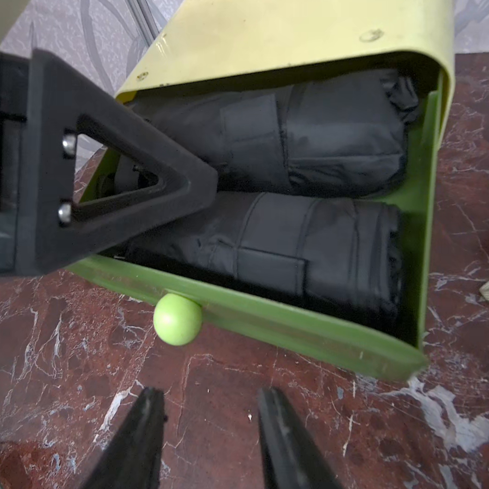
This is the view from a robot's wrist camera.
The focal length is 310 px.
How far in the gripper's pointing direction does the knob at (177, 319) lie beyond the fingertips?
1: 2.1 cm
2: 4.5 cm
2
Should the hand be moved left or right to match up with the knob at (177, 319)?
1: left
2: right
1
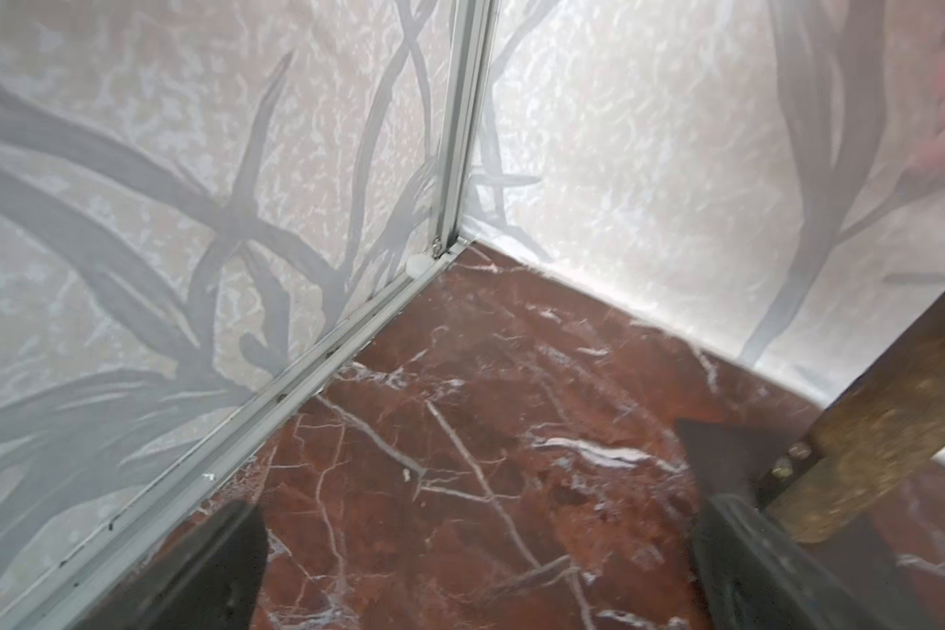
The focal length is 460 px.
How far in the gripper's pointing direction does the tree at (930, 394) lie beyond the fingertips?
1: 43.3 cm
2: 78.0 cm
3: 24.0 cm
4: 13.3 cm
4
Should the hand be moved left or right to match up with the tree at (930, 394)?
1: left
2: right
2
